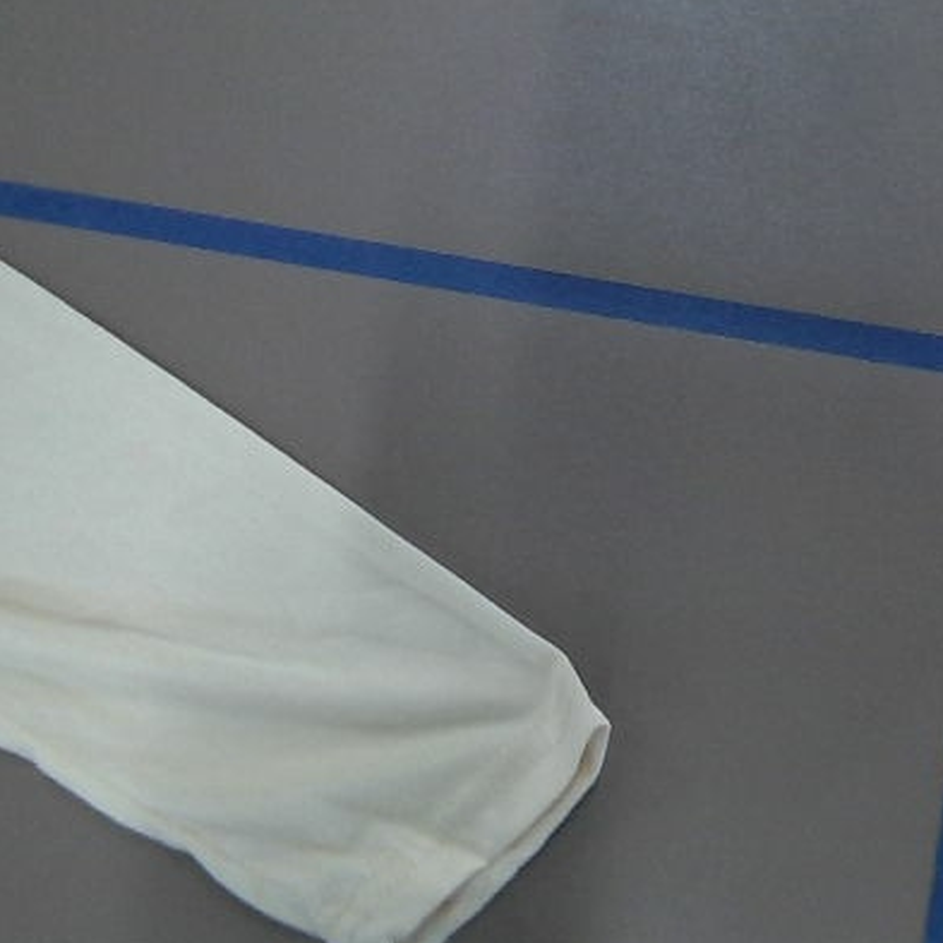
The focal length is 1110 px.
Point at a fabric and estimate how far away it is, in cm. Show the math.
Position in the image: (116, 586)
Edges: (1, 748), (225, 416)
Span in the image = sqrt((225 - 1)^2 + (748 - 416)^2) = 400 px
Physical span: about 10.9 cm
Depth = focal length * physical span / span in the image = 1110 * 10.9 / 400 = 30.2 cm
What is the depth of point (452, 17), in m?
0.316
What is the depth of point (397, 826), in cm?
29.6
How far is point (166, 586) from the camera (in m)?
0.303
